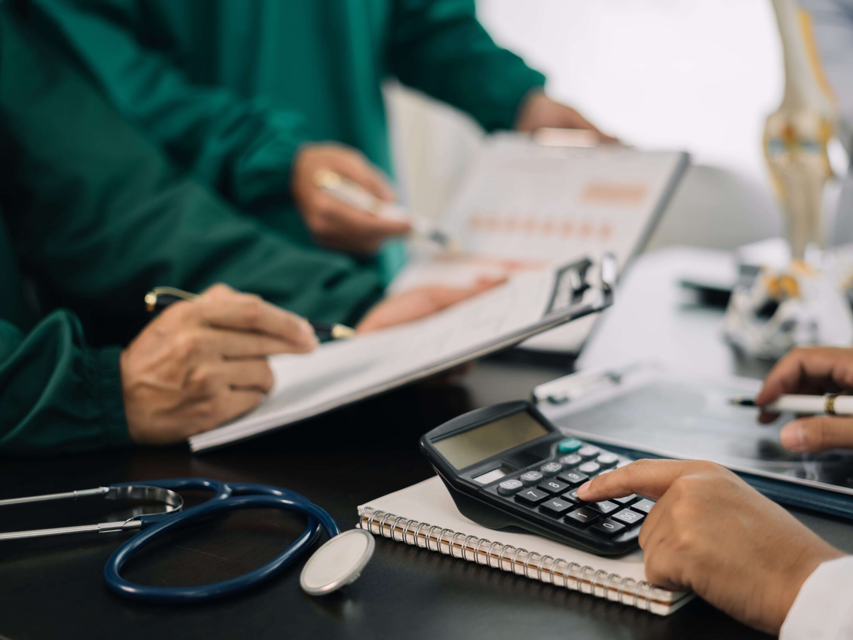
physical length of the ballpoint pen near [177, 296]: 5.6 inches.
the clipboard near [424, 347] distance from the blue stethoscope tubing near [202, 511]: 8.2 inches.
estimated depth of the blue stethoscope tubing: 24.6 inches.
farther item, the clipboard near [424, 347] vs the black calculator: The clipboard.
